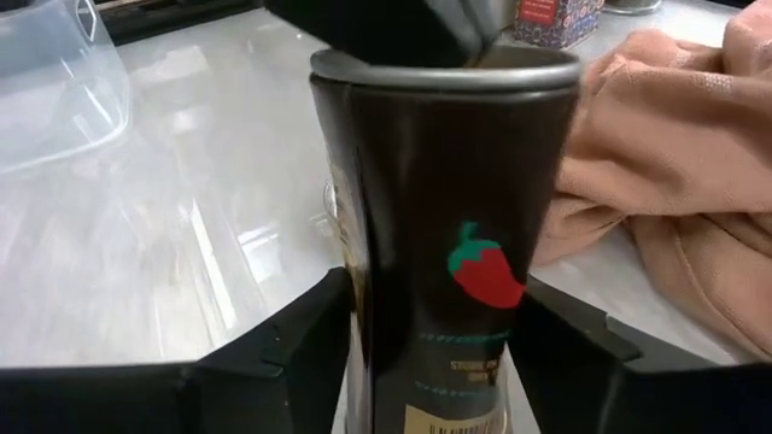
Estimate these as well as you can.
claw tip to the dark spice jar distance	6.0 cm
